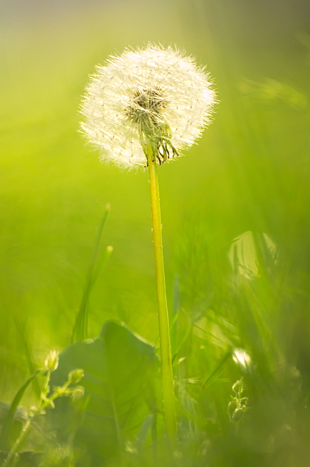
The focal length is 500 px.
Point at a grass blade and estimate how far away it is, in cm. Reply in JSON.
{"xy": [90, 284], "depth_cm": 18.2}
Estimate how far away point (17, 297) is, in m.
0.257
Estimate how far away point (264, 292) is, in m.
0.163
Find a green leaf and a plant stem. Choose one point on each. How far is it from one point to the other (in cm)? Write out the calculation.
Green leaf: at (108, 391), depth: about 17.8 cm
Plant stem: at (161, 305), depth: about 15.4 cm
Offset across the image: about 3.9 cm
Depth offset = 17.8 - 15.4 = 2.4 cm
Total distance = sqrt(offset across the image^2 + depth offset^2) = sqrt(3.9^2 + 2.4^2) = 4.6 cm
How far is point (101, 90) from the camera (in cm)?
19.3
